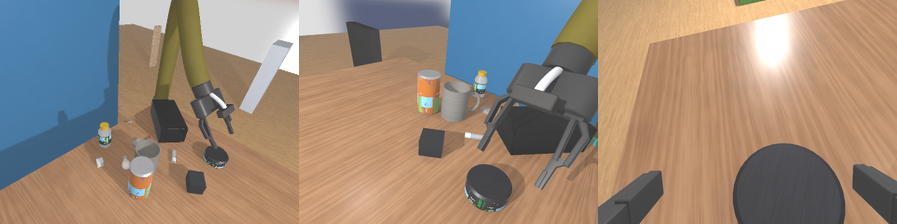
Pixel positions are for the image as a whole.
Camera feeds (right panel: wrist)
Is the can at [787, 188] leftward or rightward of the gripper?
I'm going with right.
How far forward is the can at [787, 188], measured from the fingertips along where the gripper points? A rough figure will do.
Still 4cm.
